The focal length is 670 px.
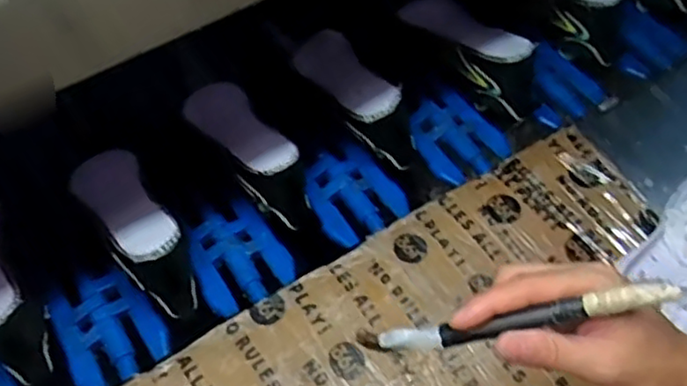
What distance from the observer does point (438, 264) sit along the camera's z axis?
63.6 centimetres

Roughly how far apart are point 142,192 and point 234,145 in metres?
0.100

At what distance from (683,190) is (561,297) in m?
0.339

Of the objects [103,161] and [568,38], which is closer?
[103,161]

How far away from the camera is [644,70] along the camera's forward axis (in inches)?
31.88

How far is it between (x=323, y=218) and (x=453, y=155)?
6.41 inches

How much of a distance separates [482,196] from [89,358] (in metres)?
0.412

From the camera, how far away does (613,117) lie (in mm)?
721

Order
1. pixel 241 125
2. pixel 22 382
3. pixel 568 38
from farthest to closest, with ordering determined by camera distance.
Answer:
pixel 568 38 → pixel 241 125 → pixel 22 382

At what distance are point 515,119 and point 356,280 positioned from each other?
0.282 metres

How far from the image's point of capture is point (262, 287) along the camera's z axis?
663 mm

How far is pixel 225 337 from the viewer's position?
0.600 meters

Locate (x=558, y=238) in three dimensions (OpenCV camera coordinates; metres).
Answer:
(0.210, 0.044, 0.651)

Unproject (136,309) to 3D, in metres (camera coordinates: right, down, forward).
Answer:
(-0.205, 0.115, 0.658)

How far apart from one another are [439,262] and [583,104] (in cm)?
29.6

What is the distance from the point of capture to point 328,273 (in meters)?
0.633

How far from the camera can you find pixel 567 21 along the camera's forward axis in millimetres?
786

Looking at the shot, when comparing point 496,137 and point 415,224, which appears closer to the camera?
point 415,224

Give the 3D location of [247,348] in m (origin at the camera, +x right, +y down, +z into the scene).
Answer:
(-0.086, 0.139, 0.594)

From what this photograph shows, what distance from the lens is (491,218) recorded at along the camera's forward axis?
65.9 cm

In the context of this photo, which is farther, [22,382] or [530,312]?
[22,382]

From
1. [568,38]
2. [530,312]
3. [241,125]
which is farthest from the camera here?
[568,38]

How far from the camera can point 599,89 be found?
2.612 feet
